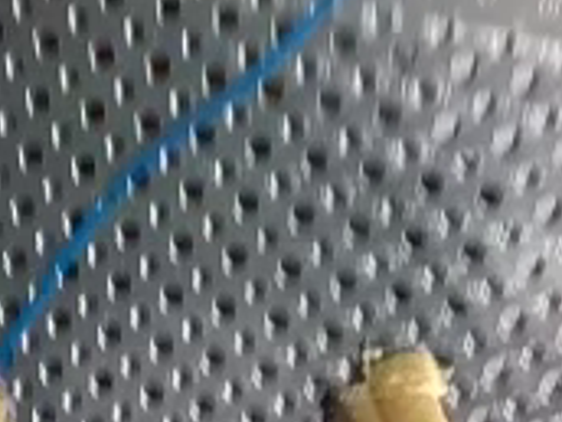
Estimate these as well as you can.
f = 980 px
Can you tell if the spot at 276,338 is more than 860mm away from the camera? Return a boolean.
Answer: false
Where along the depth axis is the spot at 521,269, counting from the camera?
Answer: 352mm
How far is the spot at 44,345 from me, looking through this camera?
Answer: 366mm
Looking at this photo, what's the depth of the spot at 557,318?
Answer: 358mm
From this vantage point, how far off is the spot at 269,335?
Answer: 363mm
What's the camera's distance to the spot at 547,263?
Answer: 352mm
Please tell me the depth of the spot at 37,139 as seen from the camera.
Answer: 345mm
